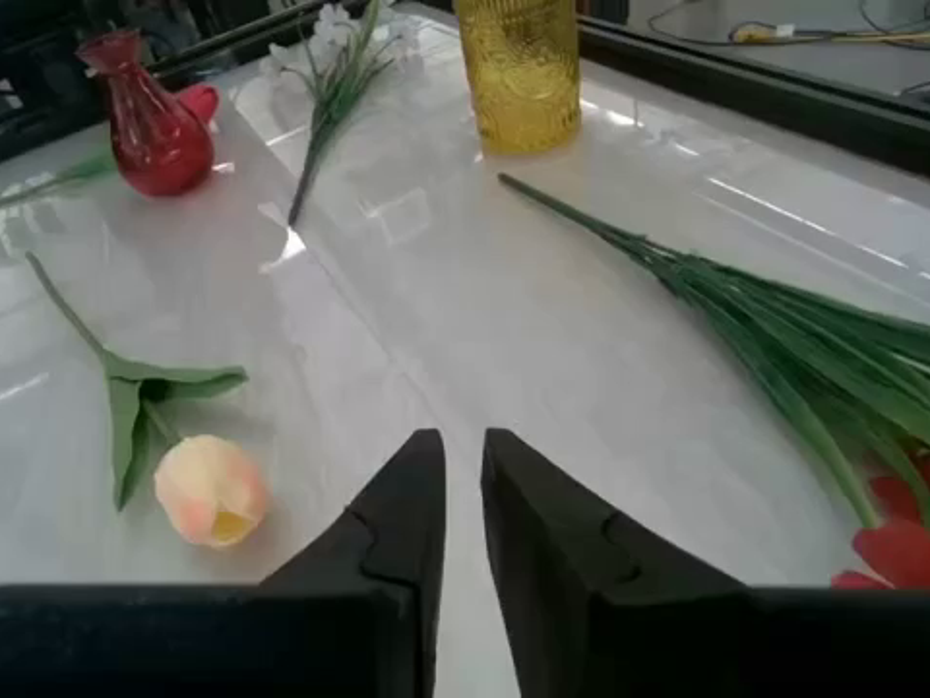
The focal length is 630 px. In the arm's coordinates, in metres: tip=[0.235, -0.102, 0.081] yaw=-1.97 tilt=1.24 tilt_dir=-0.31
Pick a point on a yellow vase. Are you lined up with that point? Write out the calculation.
Yellow vase: pixel (520, 31)
Going straight down, the gripper lands at: (528, 674)
Error right in the image ~ 0.049 m
Error up in the image ~ 0.283 m
Image right, in the arm's axes = (cos(yaw), sin(yaw)) = (cos(-1.97), sin(-1.97)) = (-0.389, -0.921)
Image up, in the arm's axes = (-sin(yaw), cos(yaw)) = (0.921, -0.389)
Move = error right * image right + error up * image up = 0.049 * (-0.389, -0.921) + 0.283 * (0.921, -0.389) = (0.242, -0.155) m
Goal = tip + move = (0.235, -0.102) + (0.242, -0.155) = (0.477, -0.257) m
Distance to move = sqrt(0.242**2 + (-0.155)**2) = 0.287 m
Lined up (within 0.02 m)? 0.287 >= 0.02, so no
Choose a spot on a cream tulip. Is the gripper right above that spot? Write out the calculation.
Cream tulip: pixel (210, 481)
Going straight down, the gripper lands at: (528, 674)
Error right in the image ~ -0.093 m
Error up in the image ~ 0.058 m
Image right, in the arm's axes = (cos(yaw), sin(yaw)) = (cos(-1.97), sin(-1.97)) = (-0.389, -0.921)
Image up, in the arm's axes = (-sin(yaw), cos(yaw)) = (0.921, -0.389)
Move = error right * image right + error up * image up = -0.093 * (-0.389, -0.921) + 0.058 * (0.921, -0.389) = (0.090, 0.063) m
Goal = tip + move = (0.235, -0.102) + (0.090, 0.063) = (0.325, -0.039) m
Distance to move = sqrt(0.090**2 + 0.063**2) = 0.110 m
Lined up (within 0.02 m)? 0.110 >= 0.02, so no
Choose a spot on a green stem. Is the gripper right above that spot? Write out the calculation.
Green stem: pixel (37, 268)
Going straight down, the gripper lands at: (528, 674)
Error right in the image ~ -0.288 m
Error up in the image ~ 0.287 m
Image right, in the arm's axes = (cos(yaw), sin(yaw)) = (cos(-1.97), sin(-1.97)) = (-0.389, -0.921)
Image up, in the arm's axes = (-sin(yaw), cos(yaw)) = (0.921, -0.389)
Move = error right * image right + error up * image up = -0.288 * (-0.389, -0.921) + 0.287 * (0.921, -0.389) = (0.376, 0.154) m
Goal = tip + move = (0.235, -0.102) + (0.376, 0.154) = (0.611, 0.052) m
Distance to move = sqrt(0.376**2 + 0.154**2) = 0.406 m
Lined up (within 0.02 m)? 0.406 >= 0.02, so no
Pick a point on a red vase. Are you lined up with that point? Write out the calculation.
Red vase: pixel (161, 142)
Going straight down, the gripper lands at: (528, 674)
Error right in the image ~ -0.194 m
Error up in the image ~ 0.351 m
Image right, in the arm's axes = (cos(yaw), sin(yaw)) = (cos(-1.97), sin(-1.97)) = (-0.389, -0.921)
Image up, in the arm's axes = (-sin(yaw), cos(yaw)) = (0.921, -0.389)
Move = error right * image right + error up * image up = -0.194 * (-0.389, -0.921) + 0.351 * (0.921, -0.389) = (0.399, 0.042) m
Goal = tip + move = (0.235, -0.102) + (0.399, 0.042) = (0.634, -0.060) m
Distance to move = sqrt(0.399**2 + 0.042**2) = 0.401 m
Lined up (within 0.02 m)? 0.401 >= 0.02, so no
